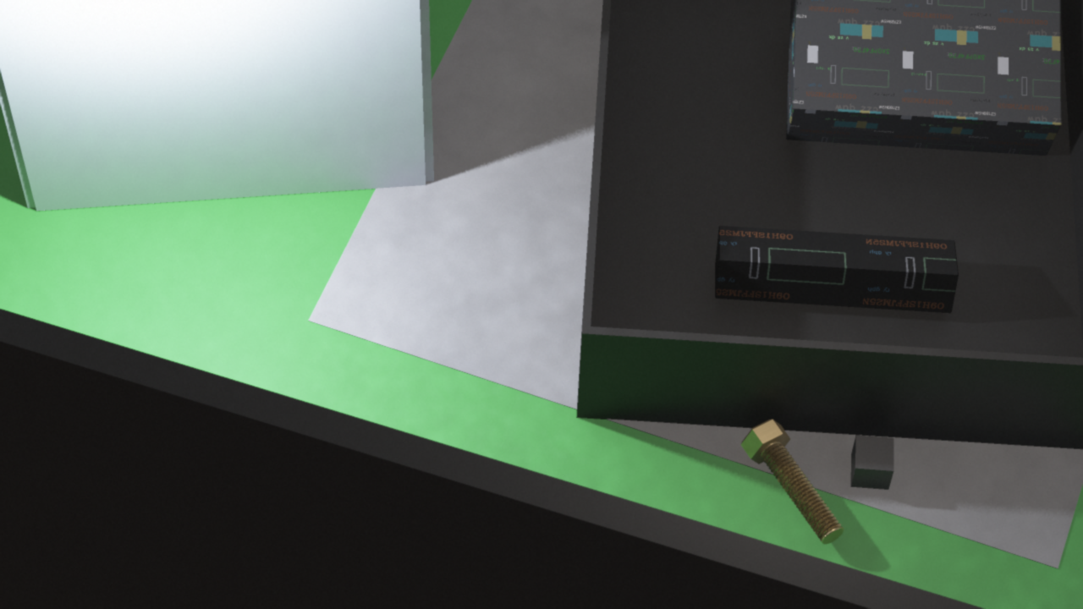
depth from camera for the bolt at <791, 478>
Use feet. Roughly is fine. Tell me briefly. 6 feet.
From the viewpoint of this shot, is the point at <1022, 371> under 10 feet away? Yes
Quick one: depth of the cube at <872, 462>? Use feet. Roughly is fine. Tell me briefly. About 6 feet.
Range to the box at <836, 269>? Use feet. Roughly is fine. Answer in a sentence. The depth is 6 feet.
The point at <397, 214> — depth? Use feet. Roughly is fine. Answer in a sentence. The point at <397, 214> sits about 7 feet away.
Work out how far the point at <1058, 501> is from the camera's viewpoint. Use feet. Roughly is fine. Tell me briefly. About 6 feet.
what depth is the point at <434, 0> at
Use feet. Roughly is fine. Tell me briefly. 7 feet, roughly.
